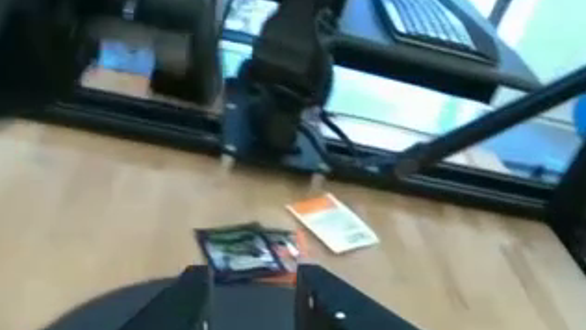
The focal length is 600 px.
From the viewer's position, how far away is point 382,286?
57.8cm

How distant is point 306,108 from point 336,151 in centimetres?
8.7

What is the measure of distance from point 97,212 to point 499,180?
1.669ft

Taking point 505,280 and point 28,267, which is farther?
point 505,280

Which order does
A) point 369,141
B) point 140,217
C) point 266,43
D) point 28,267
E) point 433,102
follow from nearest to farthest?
point 28,267
point 140,217
point 266,43
point 369,141
point 433,102

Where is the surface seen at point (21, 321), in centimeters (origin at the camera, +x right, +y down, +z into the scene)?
(-19.8, 11.5, 41.1)

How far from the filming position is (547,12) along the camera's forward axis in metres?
3.116

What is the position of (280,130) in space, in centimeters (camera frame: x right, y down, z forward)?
(-1.6, -3.9, 68.8)

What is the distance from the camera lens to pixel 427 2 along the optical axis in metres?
1.204

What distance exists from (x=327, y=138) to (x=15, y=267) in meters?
0.420

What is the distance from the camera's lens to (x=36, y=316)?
0.418 m

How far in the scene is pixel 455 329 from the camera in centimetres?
55.8

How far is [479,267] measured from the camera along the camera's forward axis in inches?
25.80

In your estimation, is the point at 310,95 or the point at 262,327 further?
the point at 310,95

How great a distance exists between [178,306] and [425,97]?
100.6 cm

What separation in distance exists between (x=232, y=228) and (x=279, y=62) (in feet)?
0.615

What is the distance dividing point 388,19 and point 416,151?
1.347 feet

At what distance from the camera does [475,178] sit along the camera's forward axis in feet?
2.592

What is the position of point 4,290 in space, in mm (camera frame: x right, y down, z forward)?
(-221, 96, 429)

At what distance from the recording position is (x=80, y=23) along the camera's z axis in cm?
23.1

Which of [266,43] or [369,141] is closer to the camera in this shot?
[266,43]

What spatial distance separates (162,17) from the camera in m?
0.219

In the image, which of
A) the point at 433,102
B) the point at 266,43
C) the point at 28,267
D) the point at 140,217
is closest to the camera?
the point at 28,267
